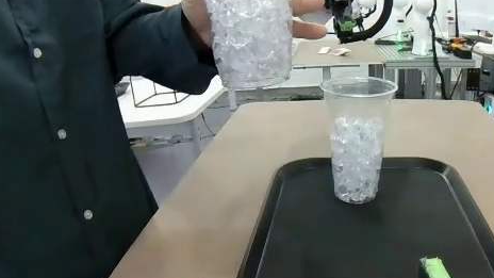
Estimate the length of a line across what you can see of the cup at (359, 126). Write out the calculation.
Real span ≈ 16.0 cm
Edge pixels: (359, 78), (359, 203)
Span in pixels = 203 - 78 = 125 px
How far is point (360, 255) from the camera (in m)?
0.398
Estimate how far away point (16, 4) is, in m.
0.297
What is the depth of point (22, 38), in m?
0.308
